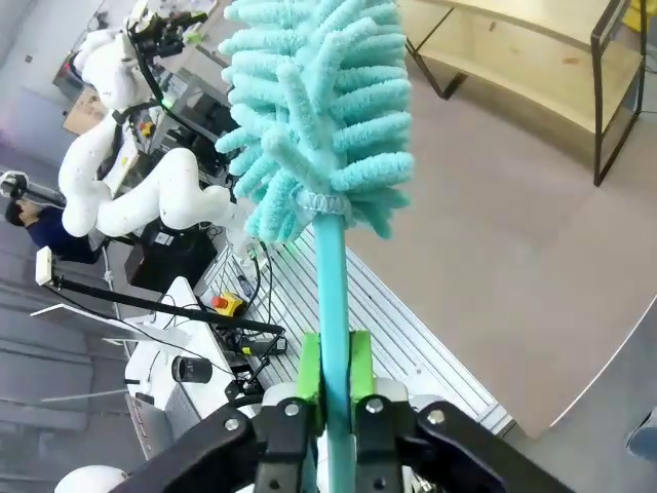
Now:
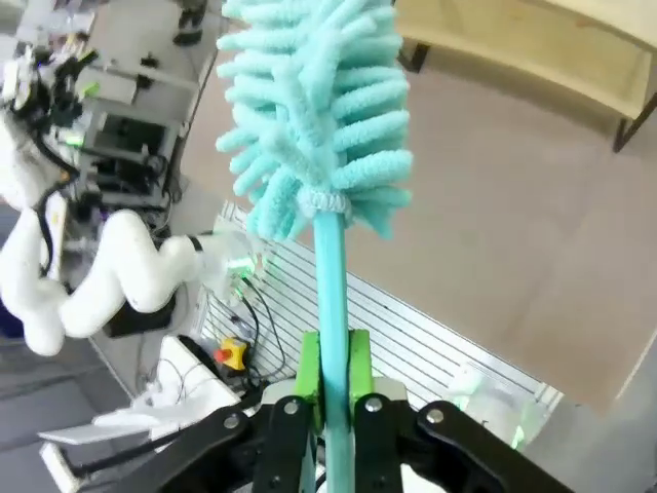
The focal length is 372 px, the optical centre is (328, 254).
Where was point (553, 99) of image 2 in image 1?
[550, 134]
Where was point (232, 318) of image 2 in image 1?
[239, 277]
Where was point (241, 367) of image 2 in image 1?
[231, 316]
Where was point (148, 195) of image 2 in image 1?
[213, 176]
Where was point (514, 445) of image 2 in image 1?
hidden
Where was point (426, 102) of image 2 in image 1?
[446, 121]
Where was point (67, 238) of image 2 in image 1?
[126, 184]
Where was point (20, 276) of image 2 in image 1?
[81, 162]
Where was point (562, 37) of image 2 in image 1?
[548, 68]
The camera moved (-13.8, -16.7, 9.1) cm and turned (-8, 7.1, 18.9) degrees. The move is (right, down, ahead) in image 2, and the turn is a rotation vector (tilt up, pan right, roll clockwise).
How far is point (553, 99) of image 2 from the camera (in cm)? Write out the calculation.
In image 1: (550, 134)
Lens distortion: too large to triangulate
Estimated depth ≈ 51.2 cm
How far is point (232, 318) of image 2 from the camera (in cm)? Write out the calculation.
In image 1: (239, 277)
Lens distortion: small
Without the rotation = (239, 277) rotated by (8, -7.1, -18.9) degrees = (194, 262)
Disparity in y = 262 - 318 = -56 px
Pixels from centre = 262 - 254 = 8 px
Depth = (focal length × move down - pixels from centre × move ahead) / disparity = (372 × (-16.7) - 8 × 9.1) / (-56) = (-6212.4 - 72.8) / (-56) = -6285.2 / (-56) = 112.2 cm
